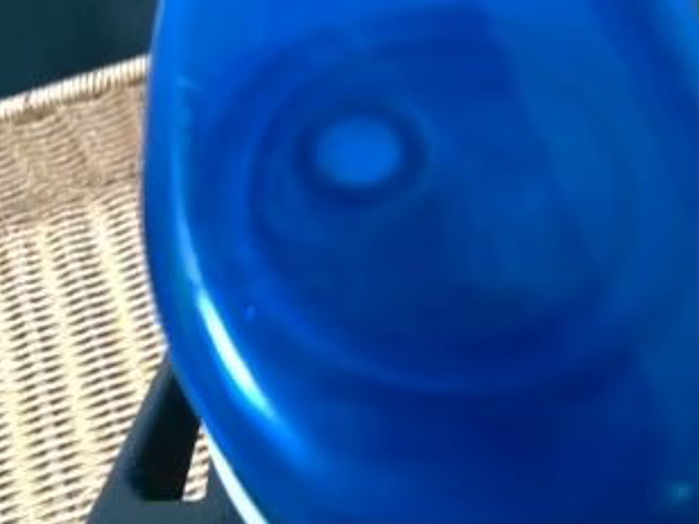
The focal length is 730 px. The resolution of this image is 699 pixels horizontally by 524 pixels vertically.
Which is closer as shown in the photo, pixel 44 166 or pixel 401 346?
pixel 401 346

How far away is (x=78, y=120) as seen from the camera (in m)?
0.326

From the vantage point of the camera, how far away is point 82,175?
35.2 cm

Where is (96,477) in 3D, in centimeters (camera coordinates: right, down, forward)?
(-10.6, 9.0, 29.4)

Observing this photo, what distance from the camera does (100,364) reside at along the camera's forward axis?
0.318m

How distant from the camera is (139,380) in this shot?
1.030ft

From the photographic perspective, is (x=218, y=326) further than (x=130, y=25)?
No

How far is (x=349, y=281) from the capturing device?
0.057m

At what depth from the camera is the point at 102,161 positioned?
1.148ft

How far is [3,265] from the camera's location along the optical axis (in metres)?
0.345

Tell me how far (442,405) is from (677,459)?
0.018m

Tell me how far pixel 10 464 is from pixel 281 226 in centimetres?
29.0

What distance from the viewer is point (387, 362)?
0.182 feet

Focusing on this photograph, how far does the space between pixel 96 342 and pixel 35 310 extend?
0.119 feet

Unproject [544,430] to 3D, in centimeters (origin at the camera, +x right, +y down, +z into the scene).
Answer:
(1.4, 1.3, 5.5)

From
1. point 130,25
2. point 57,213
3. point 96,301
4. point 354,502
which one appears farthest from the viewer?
point 130,25

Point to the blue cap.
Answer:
(464,231)

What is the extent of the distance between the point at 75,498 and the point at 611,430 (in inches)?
11.16
